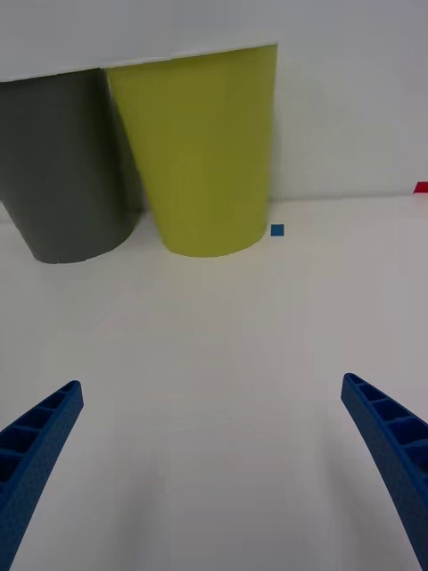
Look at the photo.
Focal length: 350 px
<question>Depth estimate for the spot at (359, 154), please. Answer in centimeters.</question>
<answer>54.0</answer>
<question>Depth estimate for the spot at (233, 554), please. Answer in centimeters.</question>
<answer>19.2</answer>
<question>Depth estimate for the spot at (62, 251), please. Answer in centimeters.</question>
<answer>48.8</answer>
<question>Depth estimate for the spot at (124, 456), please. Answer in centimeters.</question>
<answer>24.8</answer>
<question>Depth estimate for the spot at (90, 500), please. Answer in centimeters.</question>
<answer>22.5</answer>
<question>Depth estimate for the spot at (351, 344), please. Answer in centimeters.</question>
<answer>31.3</answer>
